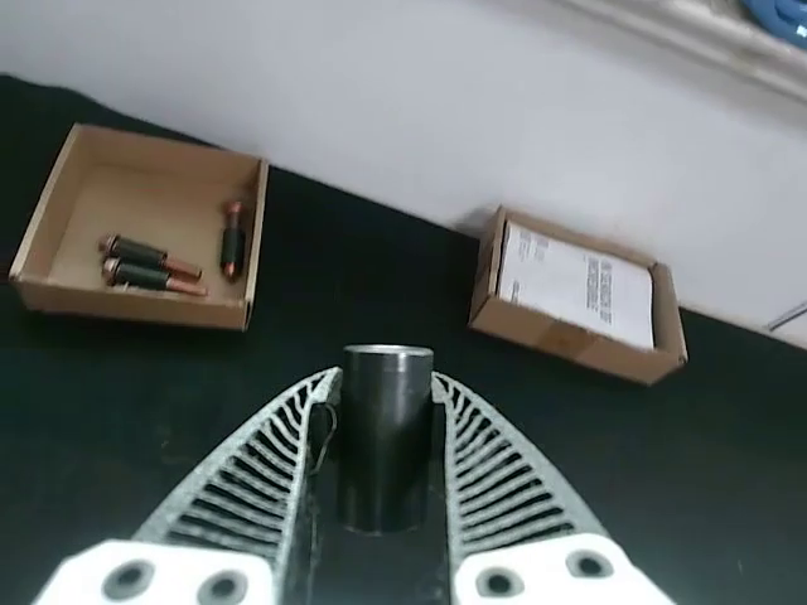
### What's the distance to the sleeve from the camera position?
4.7 inches

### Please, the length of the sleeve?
1.5 inches

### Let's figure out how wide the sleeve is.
0.8 inches

